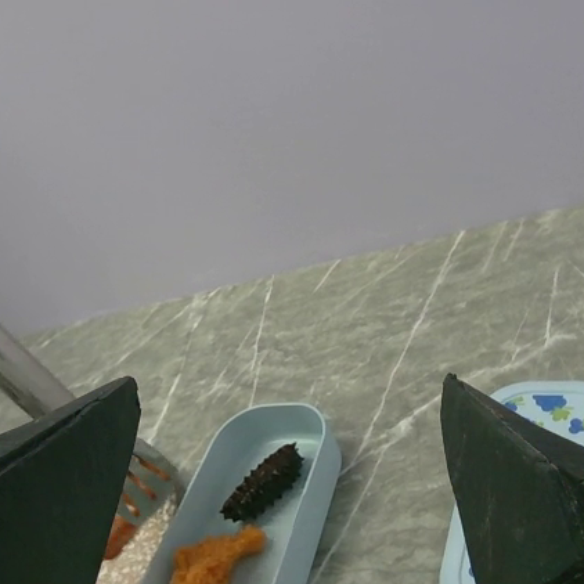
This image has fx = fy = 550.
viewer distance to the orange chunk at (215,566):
35 cm
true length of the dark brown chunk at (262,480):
7 cm
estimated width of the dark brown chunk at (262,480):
3 cm
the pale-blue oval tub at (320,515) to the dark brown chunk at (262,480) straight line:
5 cm
